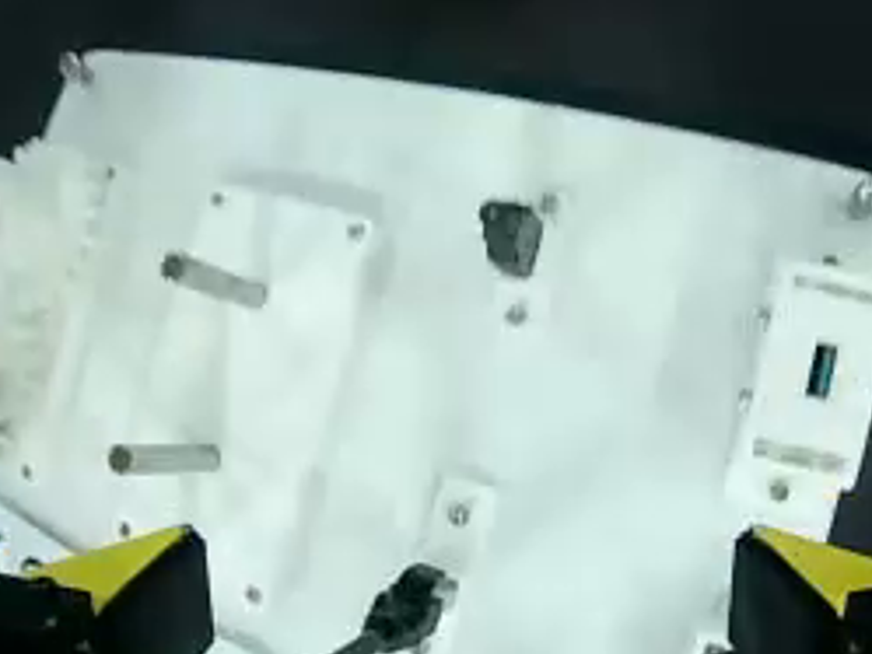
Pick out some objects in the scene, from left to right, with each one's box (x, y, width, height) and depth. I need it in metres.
metal peg: [109, 444, 112, 32], 0.161 m
metal peg: [161, 252, 109, 56], 0.177 m

